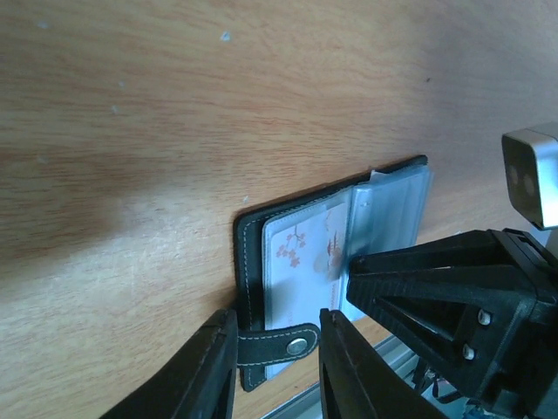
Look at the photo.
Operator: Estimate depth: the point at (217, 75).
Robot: ~115 mm
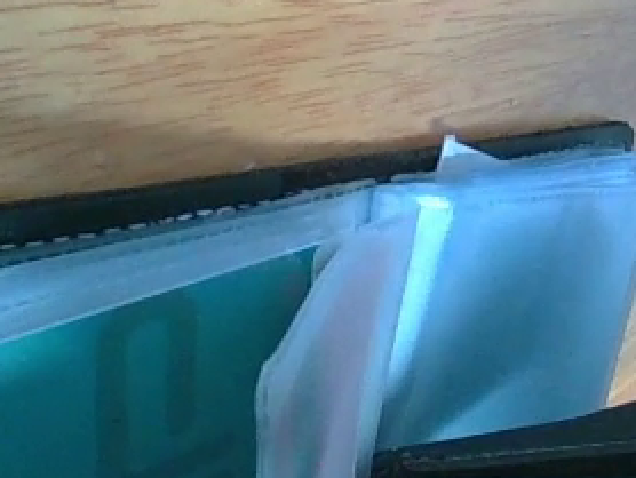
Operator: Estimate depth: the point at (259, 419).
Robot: ~107 mm
